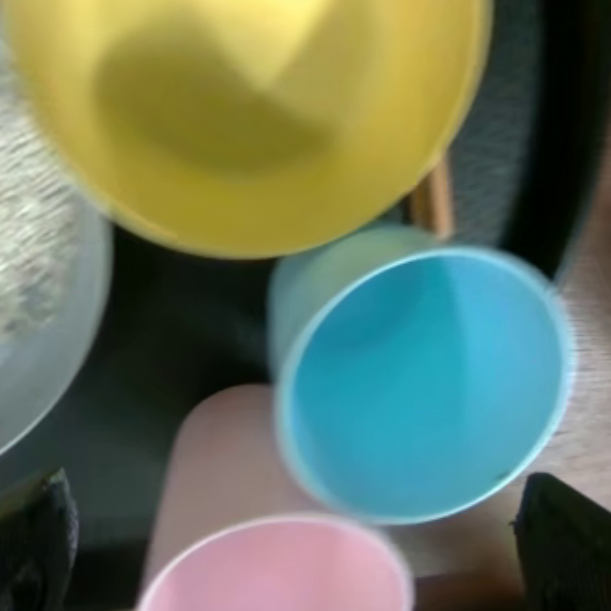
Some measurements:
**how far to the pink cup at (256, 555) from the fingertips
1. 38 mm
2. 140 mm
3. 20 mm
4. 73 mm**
2

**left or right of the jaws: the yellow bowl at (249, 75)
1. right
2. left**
2

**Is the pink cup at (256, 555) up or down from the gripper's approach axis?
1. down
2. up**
1

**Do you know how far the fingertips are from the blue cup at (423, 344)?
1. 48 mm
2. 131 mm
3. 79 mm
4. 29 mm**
2

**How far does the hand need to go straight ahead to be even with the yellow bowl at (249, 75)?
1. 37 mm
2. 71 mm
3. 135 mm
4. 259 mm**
3

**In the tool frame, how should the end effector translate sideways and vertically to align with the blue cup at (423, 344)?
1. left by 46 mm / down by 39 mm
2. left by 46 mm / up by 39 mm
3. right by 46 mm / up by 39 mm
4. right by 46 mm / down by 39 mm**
4

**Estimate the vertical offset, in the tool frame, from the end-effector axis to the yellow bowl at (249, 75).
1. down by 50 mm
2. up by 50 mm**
2

